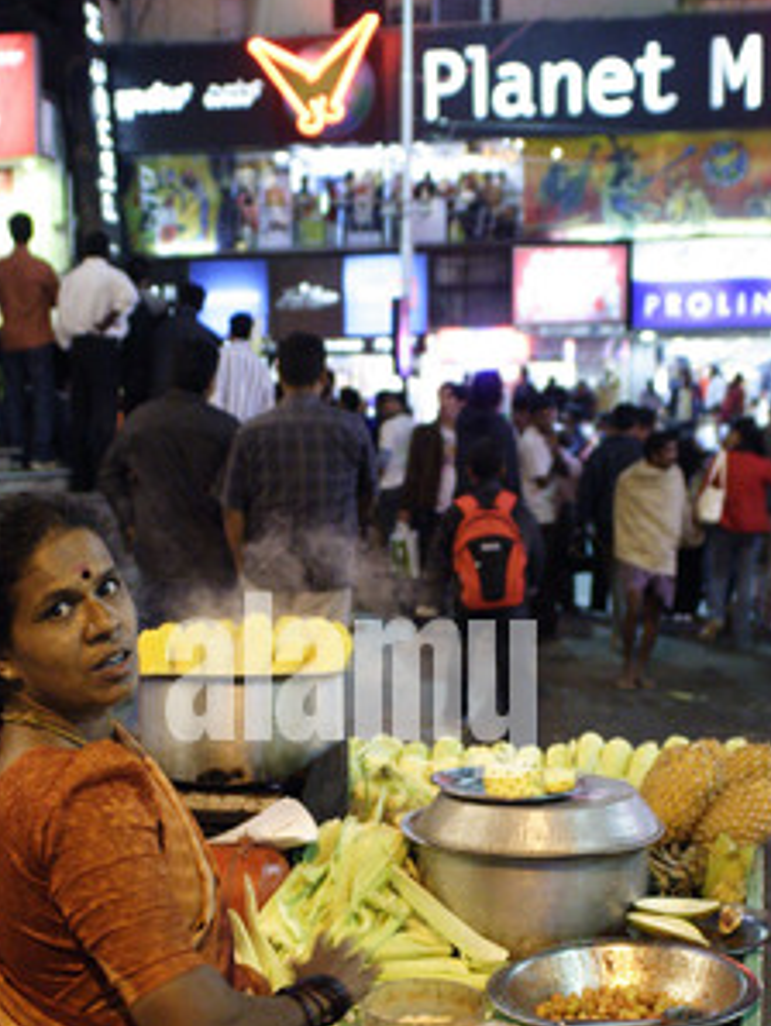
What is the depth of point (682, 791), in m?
3.656
